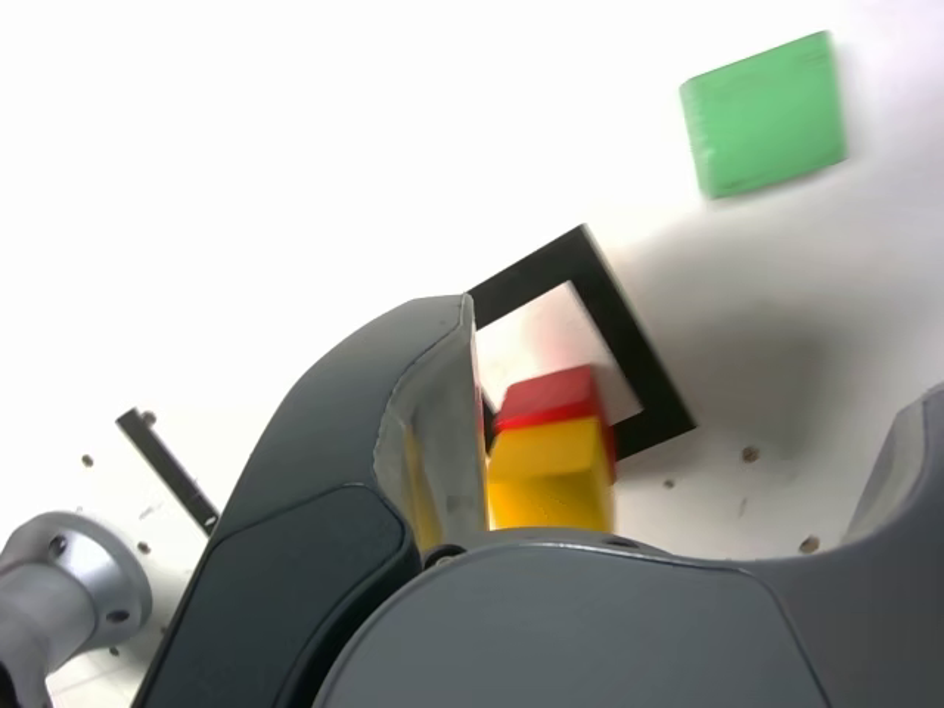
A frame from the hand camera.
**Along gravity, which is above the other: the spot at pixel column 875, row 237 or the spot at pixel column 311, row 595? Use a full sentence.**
The one that's higher is the spot at pixel column 311, row 595.

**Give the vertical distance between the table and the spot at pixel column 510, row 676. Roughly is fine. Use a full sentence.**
The spot at pixel column 510, row 676 is 214 millimeters above the table.

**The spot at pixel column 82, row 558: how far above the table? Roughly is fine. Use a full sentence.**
Relative to the table, the height of the spot at pixel column 82, row 558 is 17 millimeters.

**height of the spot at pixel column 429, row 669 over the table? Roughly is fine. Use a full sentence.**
Measured up from the table, the spot at pixel column 429, row 669 is at 214 millimeters.

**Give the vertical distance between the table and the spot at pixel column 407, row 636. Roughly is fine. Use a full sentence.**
Relative to the table, the height of the spot at pixel column 407, row 636 is 211 millimeters.

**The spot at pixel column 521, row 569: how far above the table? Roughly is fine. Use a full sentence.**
The spot at pixel column 521, row 569 is 203 millimeters above the table.

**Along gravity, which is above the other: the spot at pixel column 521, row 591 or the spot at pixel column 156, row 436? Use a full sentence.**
Of the spot at pixel column 521, row 591 and the spot at pixel column 156, row 436, the spot at pixel column 521, row 591 is higher.

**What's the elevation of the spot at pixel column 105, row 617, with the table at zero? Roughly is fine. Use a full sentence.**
Measured up from the table, the spot at pixel column 105, row 617 is at 22 millimeters.

